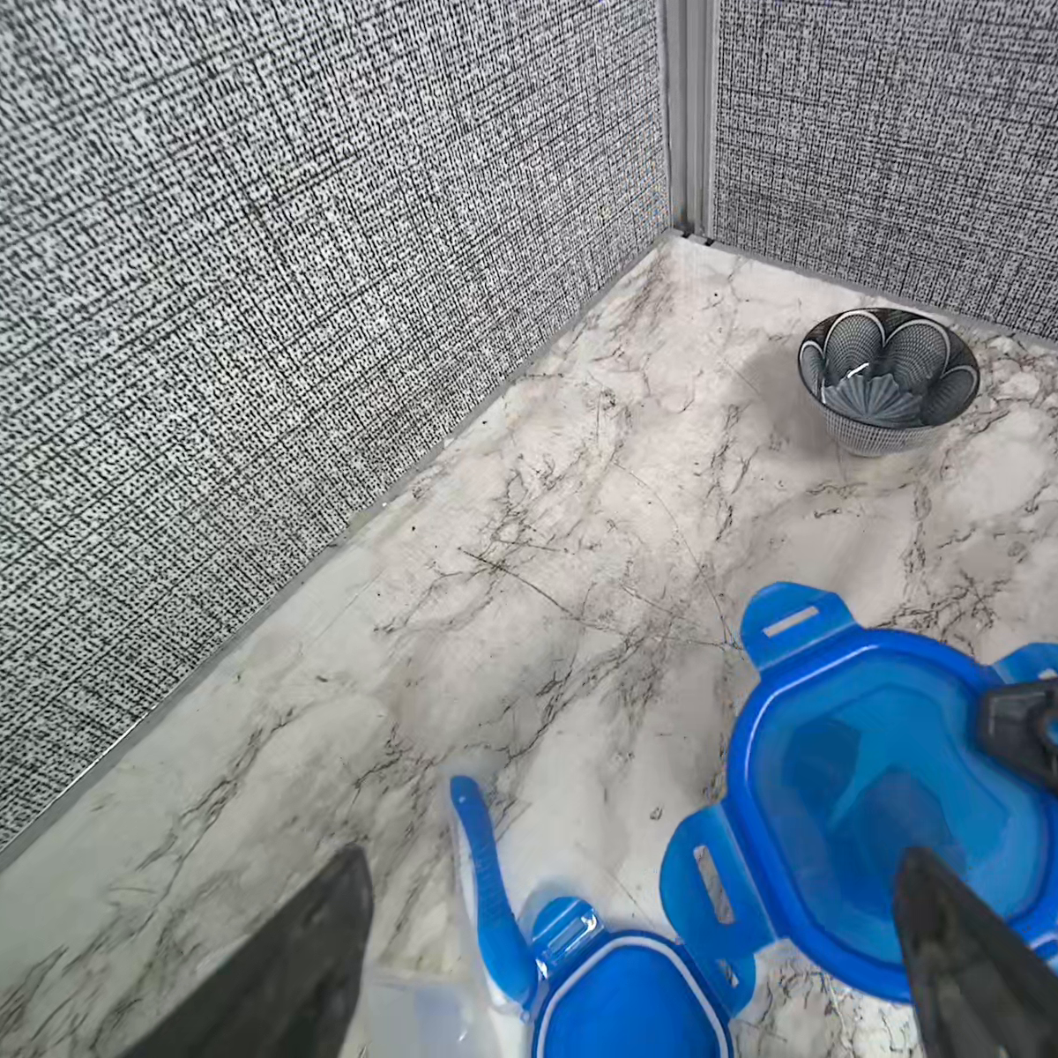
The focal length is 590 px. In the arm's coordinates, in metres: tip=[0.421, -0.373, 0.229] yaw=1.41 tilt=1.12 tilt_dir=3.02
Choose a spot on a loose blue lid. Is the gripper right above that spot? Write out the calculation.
Loose blue lid: at (623, 1000)
Going straight down, the gripper lands at: (653, 967)
Offset right in the picture: about -0.014 m
Offset up in the picture: about -0.011 m
Picture right, in the arm's axes = (cos(yaw), sin(yaw)) = (cos(1.41), sin(1.41)) = (0.160, 0.987)
Picture up, in the arm's axes = (-sin(yaw), cos(yaw)) = (-0.987, 0.160)
Move = offset right * picture right + offset up * picture up = -0.014 * (0.160, 0.987) + (-0.011) * (-0.987, 0.160) = (0.009, -0.016) m
Goal = tip + move = (0.421, -0.373) + (0.009, -0.016) = (0.430, -0.389) m
Length of the move = sqrt(0.009^2 + (-0.016)^2) = 0.018 m
Lined up (within 0.02 m)? 0.018 < 0.02, so yes
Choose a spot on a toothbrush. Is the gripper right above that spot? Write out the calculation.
Toothbrush: at (486, 881)
Going straight down, the gripper lands at: (653, 967)
Offset right in the picture: about -0.079 m
Offset up in the picture: about 0.032 m
Picture right, in the arm's axes = (cos(yaw), sin(yaw)) = (cos(1.41), sin(1.41)) = (0.160, 0.987)
Picture up, in the arm's axes = (-sin(yaw), cos(yaw)) = (-0.987, 0.160)
Move = offset right * picture right + offset up * picture up = -0.079 * (0.160, 0.987) + 0.032 * (-0.987, 0.160) = (-0.044, -0.073) m
Goal = tip + move = (0.421, -0.373) + (-0.044, -0.073) = (0.377, -0.446) m
Length of the move = sqrt((-0.044)^2 + (-0.073)^2) = 0.085 m
Lined up (within 0.02 m)? 0.085 >= 0.02, so no
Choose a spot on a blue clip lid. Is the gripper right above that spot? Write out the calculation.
Blue clip lid: at (899, 807)
Going straight down, the gripper lands at: (653, 967)
Offset right in the picture: about 0.068 m
Offset up in the picture: about 0.023 m
Picture right, in the arm's axes = (cos(yaw), sin(yaw)) = (cos(1.41), sin(1.41)) = (0.160, 0.987)
Picture up, in the arm's axes = (-sin(yaw), cos(yaw)) = (-0.987, 0.160)
Move = offset right * picture right + offset up * picture up = 0.068 * (0.160, 0.987) + 0.023 * (-0.987, 0.160) = (-0.012, 0.071) m
Goal = tip + move = (0.421, -0.373) + (-0.012, 0.071) = (0.409, -0.302) m
Length of the move = sqrt((-0.012)^2 + 0.071^2) = 0.072 m
Lined up (within 0.02 m)? 0.072 >= 0.02, so no
